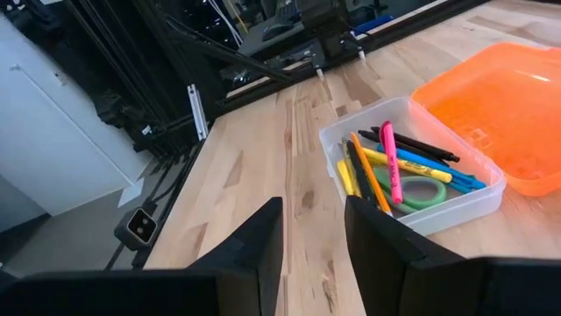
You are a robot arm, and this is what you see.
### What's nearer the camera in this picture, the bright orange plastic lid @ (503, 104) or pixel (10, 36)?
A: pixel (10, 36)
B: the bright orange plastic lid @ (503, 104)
B: the bright orange plastic lid @ (503, 104)

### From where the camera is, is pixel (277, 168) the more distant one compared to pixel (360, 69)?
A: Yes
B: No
B: No

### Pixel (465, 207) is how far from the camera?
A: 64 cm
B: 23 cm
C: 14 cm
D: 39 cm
B: 23 cm

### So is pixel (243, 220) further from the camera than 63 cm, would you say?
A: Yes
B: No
B: No

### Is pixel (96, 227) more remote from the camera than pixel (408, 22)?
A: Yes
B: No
A: Yes

